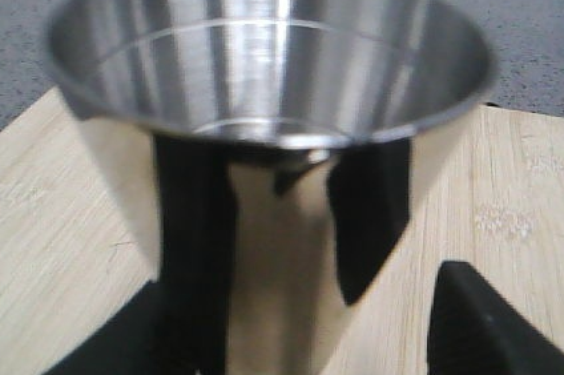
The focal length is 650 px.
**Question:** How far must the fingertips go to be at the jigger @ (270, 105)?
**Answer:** about 4.0 cm

